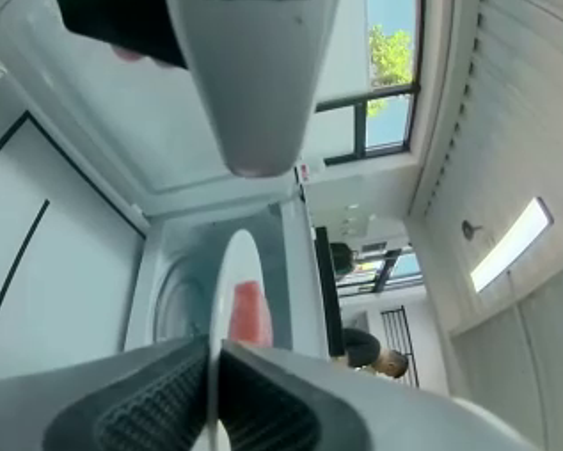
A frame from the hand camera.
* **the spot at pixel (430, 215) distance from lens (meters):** 3.71
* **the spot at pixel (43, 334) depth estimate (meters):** 0.18
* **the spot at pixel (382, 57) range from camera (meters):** 2.40
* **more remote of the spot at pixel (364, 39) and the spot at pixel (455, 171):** spot at pixel (455, 171)
